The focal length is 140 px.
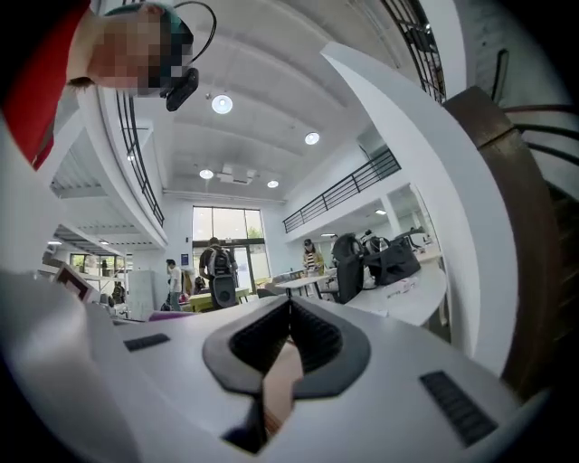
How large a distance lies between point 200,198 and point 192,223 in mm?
1150

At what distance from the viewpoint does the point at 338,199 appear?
4602 millimetres

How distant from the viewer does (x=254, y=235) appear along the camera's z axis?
249.20 inches

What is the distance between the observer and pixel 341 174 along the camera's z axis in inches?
177.54

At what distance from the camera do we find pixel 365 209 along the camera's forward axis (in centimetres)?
403.8

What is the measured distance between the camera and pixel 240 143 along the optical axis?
14.049 ft

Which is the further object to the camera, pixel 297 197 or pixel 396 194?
pixel 297 197

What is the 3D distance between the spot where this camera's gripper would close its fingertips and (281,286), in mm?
2115

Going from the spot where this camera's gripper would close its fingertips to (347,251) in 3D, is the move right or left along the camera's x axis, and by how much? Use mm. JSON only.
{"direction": "right", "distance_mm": 365}

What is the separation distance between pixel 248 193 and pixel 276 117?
3.611 metres

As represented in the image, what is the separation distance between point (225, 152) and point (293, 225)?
166.38 inches

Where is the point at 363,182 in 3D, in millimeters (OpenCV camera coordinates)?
(2323, -1490, 3912)

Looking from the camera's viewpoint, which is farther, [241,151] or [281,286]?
[241,151]

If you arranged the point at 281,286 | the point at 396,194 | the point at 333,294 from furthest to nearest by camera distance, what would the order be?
the point at 396,194
the point at 281,286
the point at 333,294

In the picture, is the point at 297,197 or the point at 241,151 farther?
the point at 297,197

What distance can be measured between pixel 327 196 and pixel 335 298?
435.6 centimetres

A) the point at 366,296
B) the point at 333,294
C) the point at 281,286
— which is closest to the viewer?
the point at 366,296

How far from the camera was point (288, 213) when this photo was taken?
271.98 inches

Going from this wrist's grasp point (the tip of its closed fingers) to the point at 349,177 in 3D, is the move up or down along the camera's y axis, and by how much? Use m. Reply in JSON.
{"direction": "up", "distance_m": 1.807}

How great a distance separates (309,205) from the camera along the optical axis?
5699mm

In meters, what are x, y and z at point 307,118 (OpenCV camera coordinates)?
(0.603, -3.849, 3.998)

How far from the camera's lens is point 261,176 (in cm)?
596.1

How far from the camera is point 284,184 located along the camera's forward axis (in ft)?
22.037

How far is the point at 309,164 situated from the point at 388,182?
3416mm

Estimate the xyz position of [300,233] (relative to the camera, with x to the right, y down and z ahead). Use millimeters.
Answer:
(484, 202, 6016)

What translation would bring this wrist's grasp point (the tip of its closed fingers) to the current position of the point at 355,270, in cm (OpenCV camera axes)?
(40.2, 19.9, 65.8)

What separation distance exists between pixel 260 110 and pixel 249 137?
1030 millimetres
